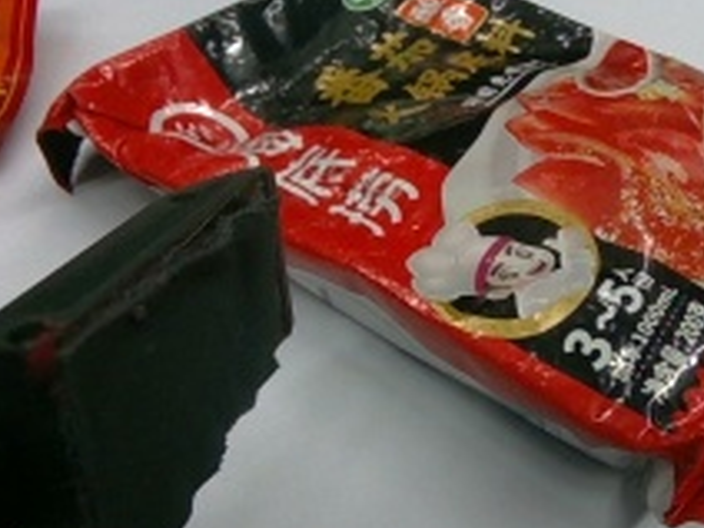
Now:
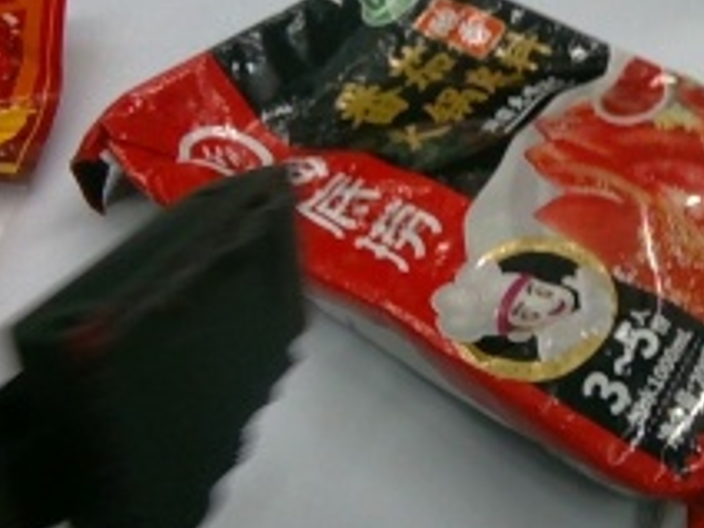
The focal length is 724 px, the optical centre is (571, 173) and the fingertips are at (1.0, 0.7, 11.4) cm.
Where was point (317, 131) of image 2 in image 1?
[294, 109]
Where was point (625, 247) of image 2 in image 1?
[608, 208]
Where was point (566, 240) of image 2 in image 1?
[547, 203]
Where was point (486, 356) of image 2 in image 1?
[463, 315]
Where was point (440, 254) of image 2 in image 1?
[417, 218]
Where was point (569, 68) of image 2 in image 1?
[552, 51]
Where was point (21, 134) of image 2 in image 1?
out of view
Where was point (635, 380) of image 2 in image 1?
[619, 336]
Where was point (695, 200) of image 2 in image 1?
[680, 166]
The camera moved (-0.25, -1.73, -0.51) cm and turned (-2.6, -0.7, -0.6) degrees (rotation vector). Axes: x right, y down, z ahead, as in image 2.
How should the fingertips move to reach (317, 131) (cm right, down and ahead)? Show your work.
In image 1: (294, 109)
Lens distortion: small
With the camera's turn undone = (294, 109) rotated by (2.6, 0.7, 0.6) degrees = (304, 73)
Shift in y = 73 − 131 = -58 px
Pixels from centre = 73 − 173 = -100 px
Depth = (focal length × move down − pixels from centre × move ahead) ÷ shift = (724 × (-1.73) − (-100) × (-0.51)) ÷ (-58) = (-1252.52 − 51) ÷ (-58) = -1303.52 ÷ (-58) = 22.5 cm
Right of the camera = (x − centre x) × depth ÷ focal length = (317 − 571) × 22.5 ÷ 724 = -7.9 cm
Down from the camera = (y − centre y) × depth ÷ focal length = (131 − 173) × 22.5 ÷ 724 = -1.3 cm
Offset = (right, down, depth) − fingertips = (-7.9, -1.3, 22.5) − (1.0, 0.7, 11.4) = (-8.9, -2.0, 11.1) cm
Would closing now pinch that exact spot? no
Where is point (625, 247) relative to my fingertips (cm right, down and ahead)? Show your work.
In image 1: (608, 208)
Lens distortion: small
With the camera's turn undone = (608, 208) rotated by (2.6, 0.7, 0.6) degrees = (617, 176)
Shift in y = 176 − 247 = -71 px
Pixels from centre = 176 − 173 = 3 px
Depth = (focal length × move down − pixels from centre × move ahead) ÷ shift = (724 × (-1.73) − 3 × (-0.51)) ÷ (-71) = (-1252.52 − (-1.53)) ÷ (-71) = -1250.99 ÷ (-71) = 17.6 cm
Right of the camera = (x − centre x) × depth ÷ focal length = (625 − 571) × 17.6 ÷ 724 = 1.3 cm
Down from the camera = (y − centre y) × depth ÷ focal length = (247 − 173) × 17.6 ÷ 724 = 1.8 cm
Offset = (right, down, depth) − fingertips = (1.3, 1.8, 17.6) − (1.0, 0.7, 11.4) = (0.3, 1.1, 6.2) cm
Would closing now pinch that exact spot? no
